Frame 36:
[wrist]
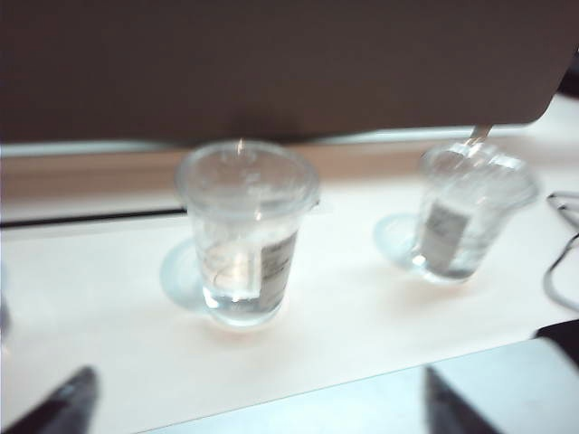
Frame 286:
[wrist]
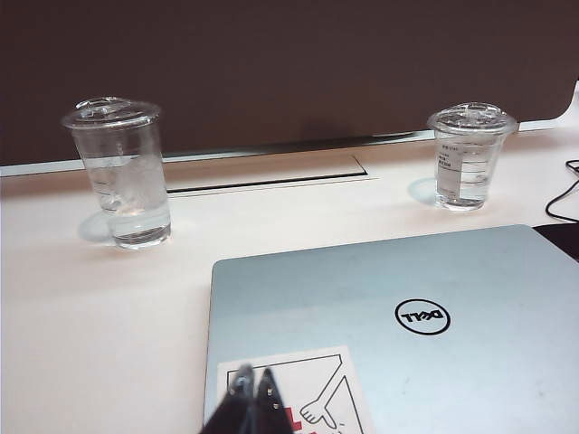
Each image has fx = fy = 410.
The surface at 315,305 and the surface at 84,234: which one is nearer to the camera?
The surface at 315,305

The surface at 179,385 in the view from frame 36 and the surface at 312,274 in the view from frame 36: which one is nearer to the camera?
The surface at 179,385 in the view from frame 36

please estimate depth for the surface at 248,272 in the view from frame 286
38.2 cm

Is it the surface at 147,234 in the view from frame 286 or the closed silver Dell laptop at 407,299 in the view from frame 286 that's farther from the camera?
The surface at 147,234 in the view from frame 286

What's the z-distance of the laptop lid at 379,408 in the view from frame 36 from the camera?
25.7 cm

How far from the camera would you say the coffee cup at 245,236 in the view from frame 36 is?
25.2 cm

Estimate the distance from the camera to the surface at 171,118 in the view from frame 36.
50.7 cm

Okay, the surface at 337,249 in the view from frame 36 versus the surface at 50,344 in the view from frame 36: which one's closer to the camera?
The surface at 50,344 in the view from frame 36

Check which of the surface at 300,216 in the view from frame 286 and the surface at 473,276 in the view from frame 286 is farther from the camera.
The surface at 300,216 in the view from frame 286

